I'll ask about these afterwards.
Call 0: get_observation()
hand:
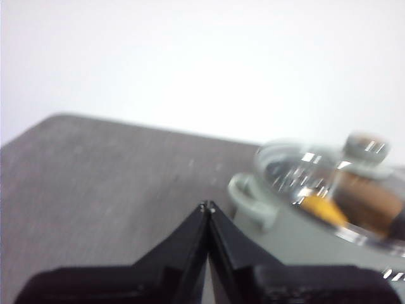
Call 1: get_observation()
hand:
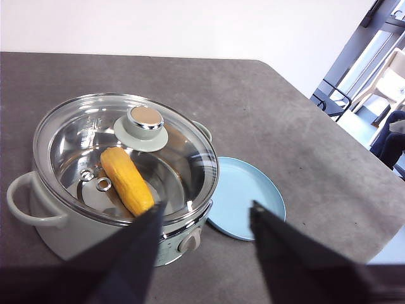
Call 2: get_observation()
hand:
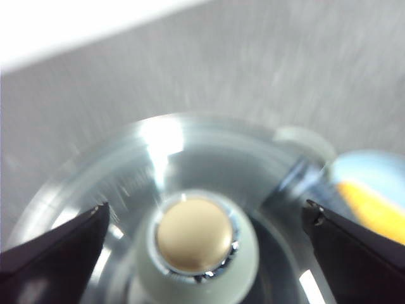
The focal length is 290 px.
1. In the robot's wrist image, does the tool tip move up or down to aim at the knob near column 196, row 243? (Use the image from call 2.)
down
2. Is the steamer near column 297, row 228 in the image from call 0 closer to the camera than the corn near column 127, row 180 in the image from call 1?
yep
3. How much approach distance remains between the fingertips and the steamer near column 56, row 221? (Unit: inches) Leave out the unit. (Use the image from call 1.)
5.7
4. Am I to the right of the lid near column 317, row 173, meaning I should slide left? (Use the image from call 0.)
nope
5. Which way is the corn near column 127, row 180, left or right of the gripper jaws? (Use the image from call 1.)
left
